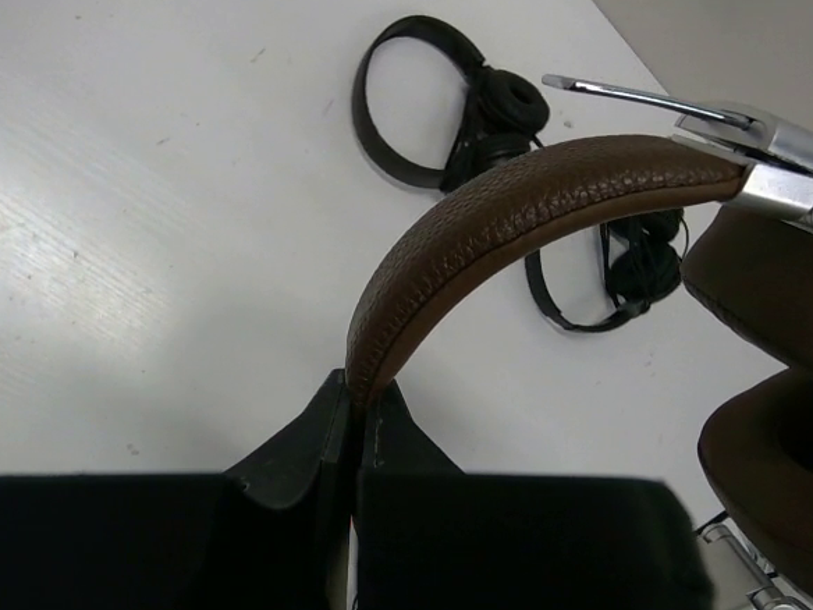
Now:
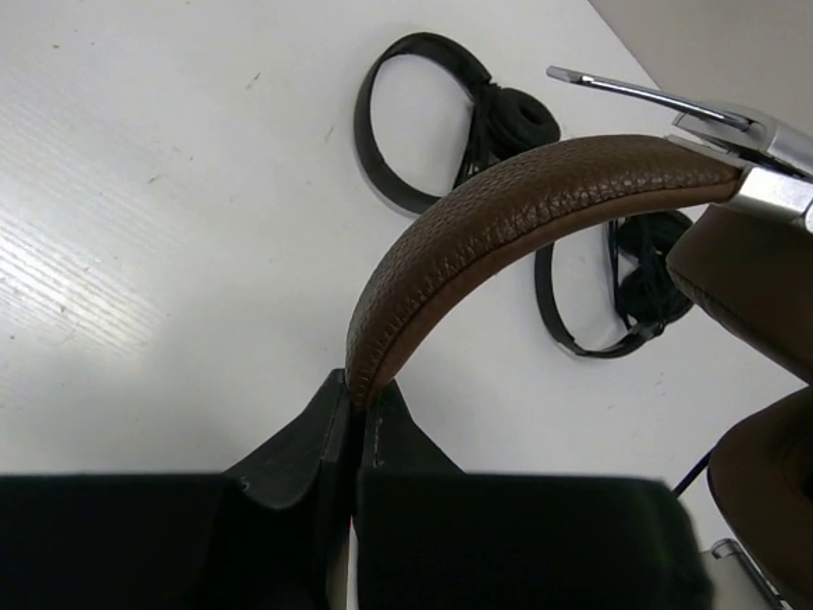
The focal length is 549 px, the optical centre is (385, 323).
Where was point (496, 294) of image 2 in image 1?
hidden
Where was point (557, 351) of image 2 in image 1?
[546, 325]
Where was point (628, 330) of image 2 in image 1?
[616, 308]
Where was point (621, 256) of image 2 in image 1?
[613, 239]
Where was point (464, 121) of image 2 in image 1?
[458, 101]
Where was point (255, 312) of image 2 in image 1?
[252, 268]
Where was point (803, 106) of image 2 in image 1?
[795, 95]
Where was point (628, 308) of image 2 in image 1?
[617, 286]
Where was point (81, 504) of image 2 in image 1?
on the gripper
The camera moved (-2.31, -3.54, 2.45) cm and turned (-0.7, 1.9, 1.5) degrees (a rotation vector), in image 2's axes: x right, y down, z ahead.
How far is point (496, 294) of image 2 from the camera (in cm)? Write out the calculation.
In image 1: hidden, so can't triangulate
Depth by eye ≈ 48.0 cm
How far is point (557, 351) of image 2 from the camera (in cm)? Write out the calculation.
In image 1: (546, 325)
Lens distortion: small
With the camera's turn undone = (546, 325) rotated by (0.7, -1.9, -1.5) degrees = (526, 314)
Shift in y = 314 − 351 = -37 px
Pixels from centre = 314 − 323 = -9 px
Depth = (focal length × move down − pixels from centre × move ahead) / shift = (549 × (-3.54) − (-9) × 2.45) / (-37) = (-1943.46 − (-22.05)) / (-37) = -1921.41 / (-37) = 51.9 cm
